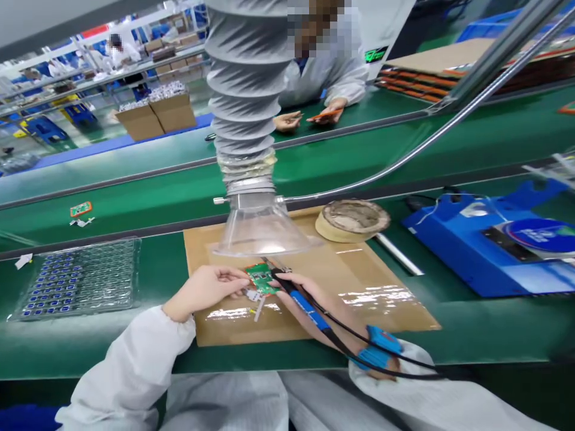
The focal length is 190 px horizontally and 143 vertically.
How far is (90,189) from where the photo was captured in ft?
1.816

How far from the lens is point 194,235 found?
44.0 cm

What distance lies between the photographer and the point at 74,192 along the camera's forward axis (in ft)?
1.746

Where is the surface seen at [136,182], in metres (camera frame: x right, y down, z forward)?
(-0.562, -0.183, 0.608)

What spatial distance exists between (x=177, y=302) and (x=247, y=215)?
0.214m

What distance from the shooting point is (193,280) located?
285 mm

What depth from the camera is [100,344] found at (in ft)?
0.832

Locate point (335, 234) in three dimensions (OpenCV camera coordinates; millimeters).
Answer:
(81, 48, 445)

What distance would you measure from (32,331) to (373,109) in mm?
1406

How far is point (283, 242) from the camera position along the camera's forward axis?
0.327 m

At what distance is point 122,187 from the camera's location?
1.932 ft

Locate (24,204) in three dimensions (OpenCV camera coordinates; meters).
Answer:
(-1.173, -0.082, 0.473)

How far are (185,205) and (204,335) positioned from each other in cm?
54.1

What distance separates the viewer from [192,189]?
2.184 ft

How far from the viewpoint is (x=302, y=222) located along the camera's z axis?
0.521 m

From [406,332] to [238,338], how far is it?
0.252 meters
